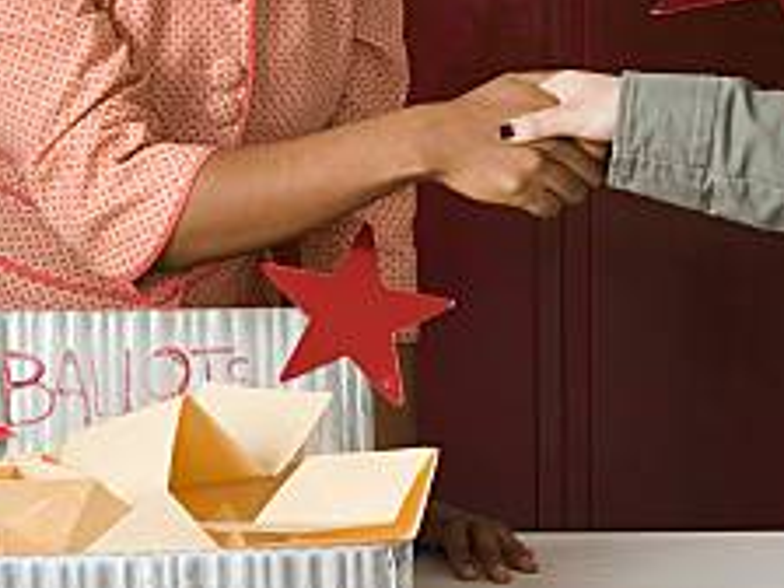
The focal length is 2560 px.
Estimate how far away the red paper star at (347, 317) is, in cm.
188.7
